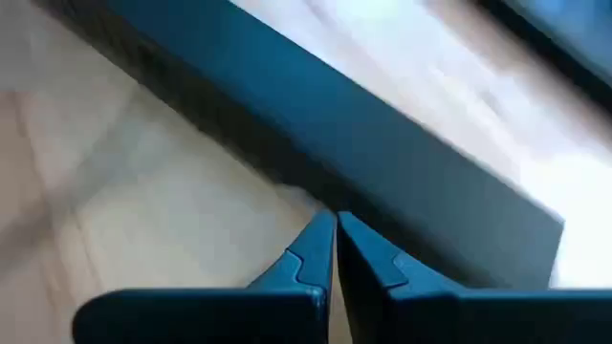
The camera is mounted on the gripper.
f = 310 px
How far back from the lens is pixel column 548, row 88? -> Estimated at 27.8 centimetres.
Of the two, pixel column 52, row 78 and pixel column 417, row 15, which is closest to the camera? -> Pixel column 52, row 78 is closest.
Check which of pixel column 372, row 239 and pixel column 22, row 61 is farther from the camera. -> Pixel column 22, row 61 is farther.
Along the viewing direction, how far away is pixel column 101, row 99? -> The camera is 19.0 centimetres from pixel column 101, row 99.
